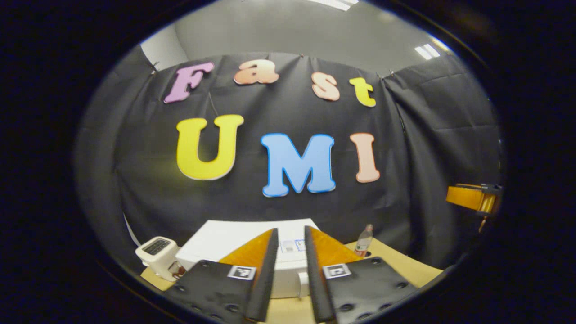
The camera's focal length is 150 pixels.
Of the two, pixel 198,123 and the microwave oven at 216,241, the farther is pixel 198,123.
How much farther pixel 181,157 is than pixel 215,228 from the camera: 9.5 centimetres.
Pixel 326,194 is at a depth of 67.4 centimetres.
